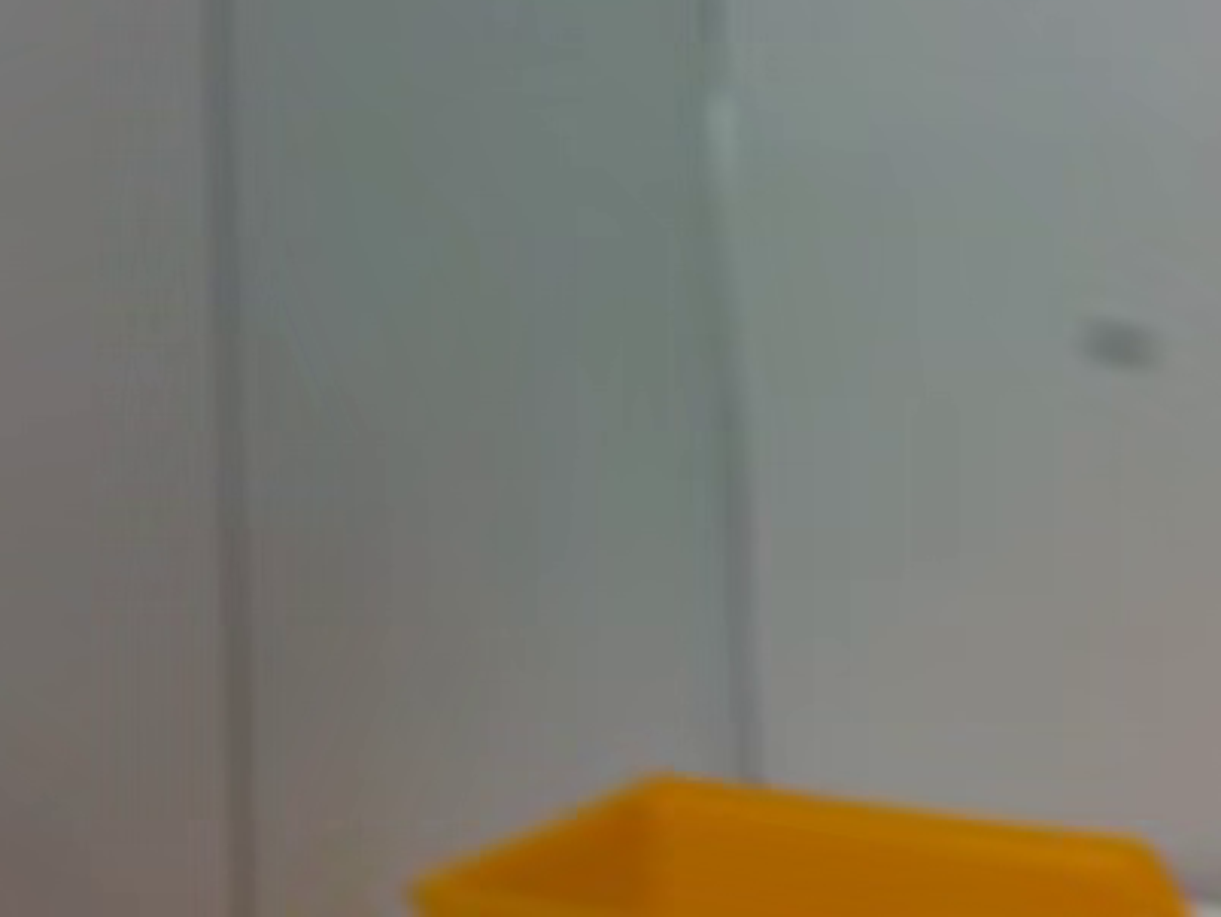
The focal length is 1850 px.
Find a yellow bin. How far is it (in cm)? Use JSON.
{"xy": [672, 848], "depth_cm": 66.8}
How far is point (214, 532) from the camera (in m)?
0.642
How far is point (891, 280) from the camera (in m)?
0.953
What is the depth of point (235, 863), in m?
0.636
